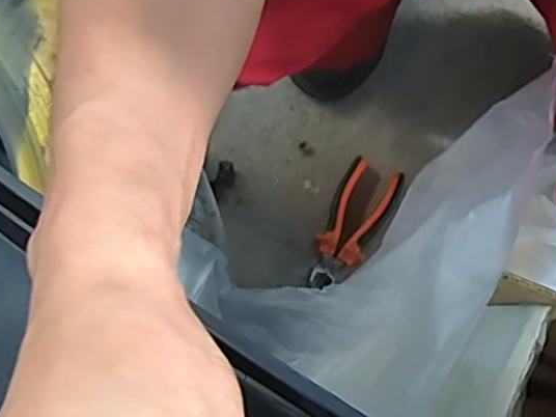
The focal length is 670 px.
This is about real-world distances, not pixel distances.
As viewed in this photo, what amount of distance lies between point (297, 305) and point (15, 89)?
9.76 inches

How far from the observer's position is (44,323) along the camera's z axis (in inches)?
7.70

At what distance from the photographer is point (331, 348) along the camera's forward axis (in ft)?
1.462

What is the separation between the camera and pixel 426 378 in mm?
343

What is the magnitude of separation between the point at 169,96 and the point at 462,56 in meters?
0.599

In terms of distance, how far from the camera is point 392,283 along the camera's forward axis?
0.449 meters

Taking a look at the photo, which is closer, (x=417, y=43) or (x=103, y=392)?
(x=103, y=392)

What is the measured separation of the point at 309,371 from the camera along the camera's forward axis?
0.441 metres

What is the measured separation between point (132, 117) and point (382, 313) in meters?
0.260

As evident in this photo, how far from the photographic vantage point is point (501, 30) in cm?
78.2

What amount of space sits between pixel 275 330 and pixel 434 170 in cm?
18.2

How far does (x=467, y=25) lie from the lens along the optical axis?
0.791 metres

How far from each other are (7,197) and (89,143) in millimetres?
247

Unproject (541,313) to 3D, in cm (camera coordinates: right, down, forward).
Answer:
(14.2, 5.7, 35.8)

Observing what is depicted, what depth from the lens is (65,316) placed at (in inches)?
7.53

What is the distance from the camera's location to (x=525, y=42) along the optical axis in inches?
30.46

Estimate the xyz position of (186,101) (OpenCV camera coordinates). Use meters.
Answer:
(-0.035, -0.041, 0.260)

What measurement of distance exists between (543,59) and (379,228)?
0.920ft

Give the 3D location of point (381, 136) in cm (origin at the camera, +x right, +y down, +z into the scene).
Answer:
(11.6, -8.1, 75.6)
